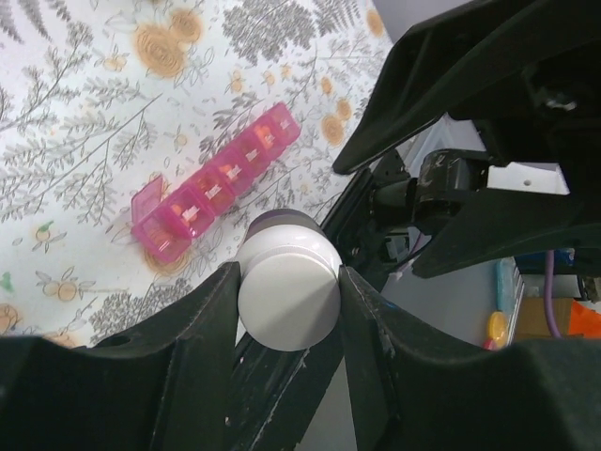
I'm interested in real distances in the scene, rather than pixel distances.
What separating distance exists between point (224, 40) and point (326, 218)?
21.7 cm

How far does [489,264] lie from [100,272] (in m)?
0.736

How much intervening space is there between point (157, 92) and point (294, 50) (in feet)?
0.618

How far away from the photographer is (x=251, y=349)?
1.162 feet

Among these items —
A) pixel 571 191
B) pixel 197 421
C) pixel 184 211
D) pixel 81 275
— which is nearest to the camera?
pixel 197 421

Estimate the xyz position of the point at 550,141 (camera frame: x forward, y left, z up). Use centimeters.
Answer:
(17.9, -12.7, 4.3)

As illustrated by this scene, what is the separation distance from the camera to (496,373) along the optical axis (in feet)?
0.133

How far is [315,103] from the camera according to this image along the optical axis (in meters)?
0.442

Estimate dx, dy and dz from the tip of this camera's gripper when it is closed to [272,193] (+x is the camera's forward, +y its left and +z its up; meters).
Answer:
(0.235, 0.020, 0.055)

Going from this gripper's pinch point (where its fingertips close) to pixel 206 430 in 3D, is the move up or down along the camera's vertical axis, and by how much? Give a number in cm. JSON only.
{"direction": "down", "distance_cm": 3.3}

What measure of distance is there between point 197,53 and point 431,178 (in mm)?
270

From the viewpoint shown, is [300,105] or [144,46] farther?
[300,105]

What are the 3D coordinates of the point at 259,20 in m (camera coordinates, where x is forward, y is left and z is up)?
(0.394, 0.036, 0.225)

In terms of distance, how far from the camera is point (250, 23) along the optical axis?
1.263ft

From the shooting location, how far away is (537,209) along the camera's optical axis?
7.81 inches

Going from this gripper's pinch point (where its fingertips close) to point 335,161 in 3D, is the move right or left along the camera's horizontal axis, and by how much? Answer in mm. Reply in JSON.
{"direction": "right", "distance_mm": 22}

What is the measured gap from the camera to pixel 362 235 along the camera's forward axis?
0.471 meters

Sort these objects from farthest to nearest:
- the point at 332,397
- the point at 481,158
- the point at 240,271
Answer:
1. the point at 332,397
2. the point at 481,158
3. the point at 240,271

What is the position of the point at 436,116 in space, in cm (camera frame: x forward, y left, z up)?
(15.9, -6.2, 4.9)

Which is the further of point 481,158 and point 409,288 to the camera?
point 409,288

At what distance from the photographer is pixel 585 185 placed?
7.25 inches

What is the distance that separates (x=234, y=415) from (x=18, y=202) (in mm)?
245

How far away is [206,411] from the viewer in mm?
91

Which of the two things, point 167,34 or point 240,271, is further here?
point 167,34

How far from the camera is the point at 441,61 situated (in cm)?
17.3

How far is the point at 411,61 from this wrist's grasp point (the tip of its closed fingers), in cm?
12.9

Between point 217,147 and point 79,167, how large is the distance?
0.393 feet
